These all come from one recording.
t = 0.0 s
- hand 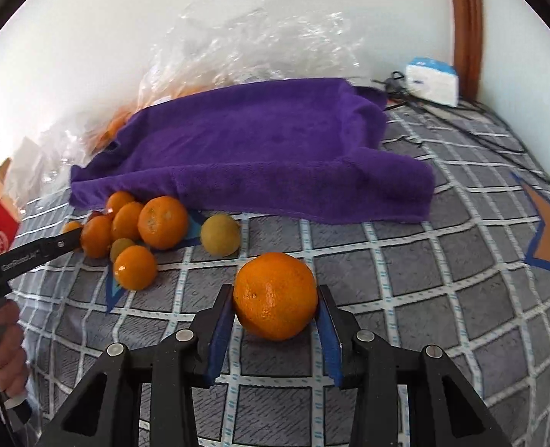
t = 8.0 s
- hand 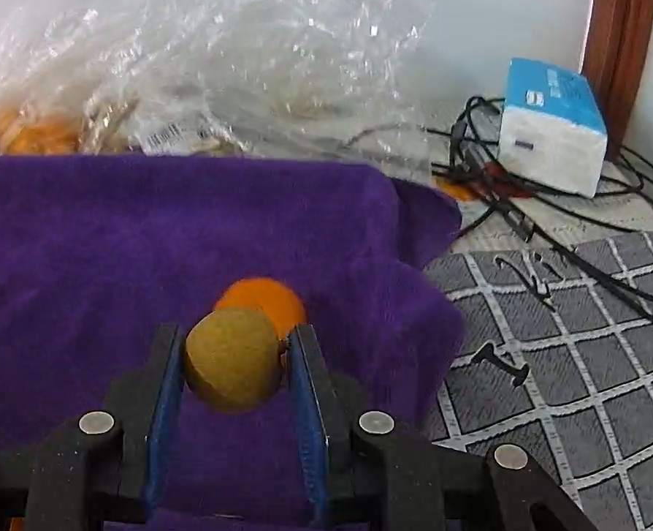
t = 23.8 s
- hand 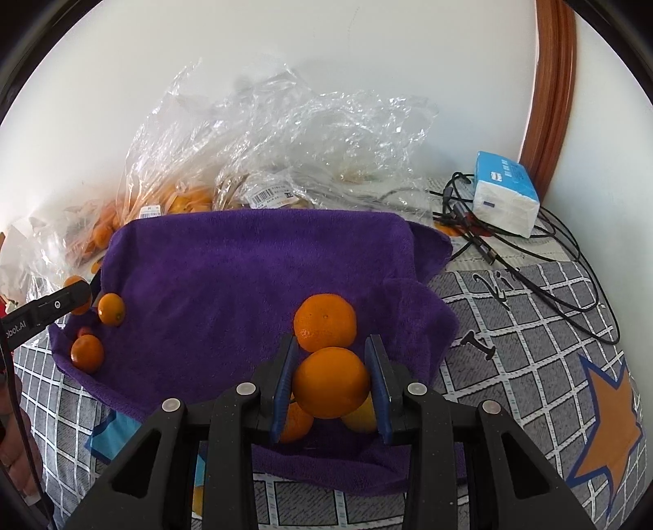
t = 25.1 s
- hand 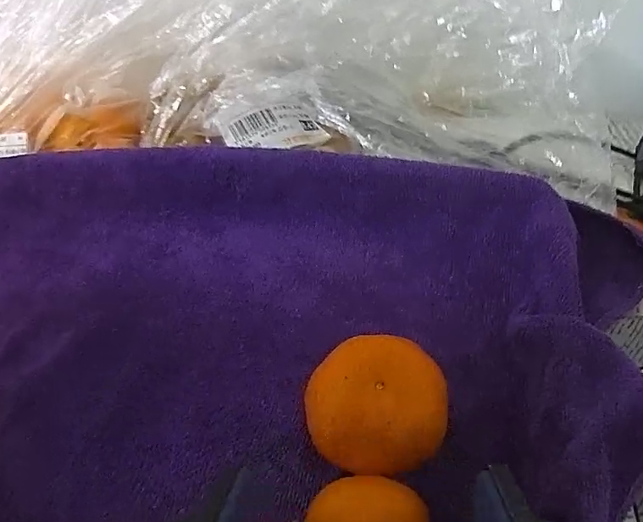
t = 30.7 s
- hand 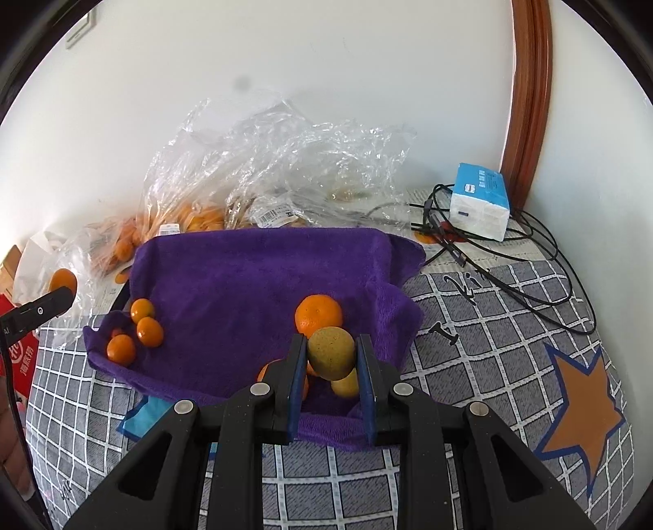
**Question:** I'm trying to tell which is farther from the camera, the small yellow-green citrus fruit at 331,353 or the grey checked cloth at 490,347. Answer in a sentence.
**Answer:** That's the grey checked cloth.

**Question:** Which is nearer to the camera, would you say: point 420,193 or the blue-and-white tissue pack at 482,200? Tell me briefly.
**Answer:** Looks like the blue-and-white tissue pack at 482,200.

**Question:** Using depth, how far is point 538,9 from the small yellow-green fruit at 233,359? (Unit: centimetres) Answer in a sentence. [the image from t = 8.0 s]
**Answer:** The distance is about 47.5 cm.

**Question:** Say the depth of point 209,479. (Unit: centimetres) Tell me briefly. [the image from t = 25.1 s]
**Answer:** About 15.2 cm.

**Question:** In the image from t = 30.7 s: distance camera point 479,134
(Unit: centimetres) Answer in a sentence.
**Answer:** The depth is 35.7 cm.

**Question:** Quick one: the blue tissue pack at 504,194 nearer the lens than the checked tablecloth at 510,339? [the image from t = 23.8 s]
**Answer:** no

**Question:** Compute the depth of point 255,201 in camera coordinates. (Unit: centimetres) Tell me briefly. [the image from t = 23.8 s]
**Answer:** Approximately 25.3 cm.

